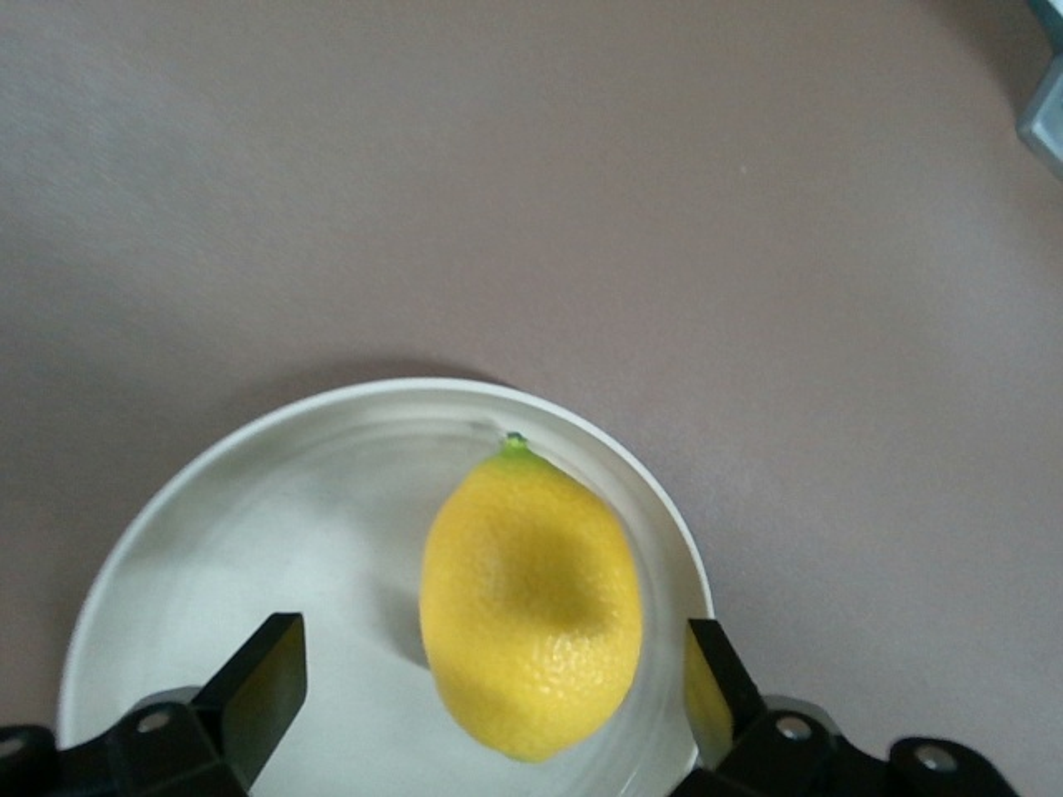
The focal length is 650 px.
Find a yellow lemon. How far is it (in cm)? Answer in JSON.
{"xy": [532, 606], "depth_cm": 16.1}
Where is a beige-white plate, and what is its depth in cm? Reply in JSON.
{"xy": [251, 500], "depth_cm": 19.3}
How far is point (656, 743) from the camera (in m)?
0.229
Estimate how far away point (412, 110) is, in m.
0.206
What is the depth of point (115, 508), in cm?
19.5
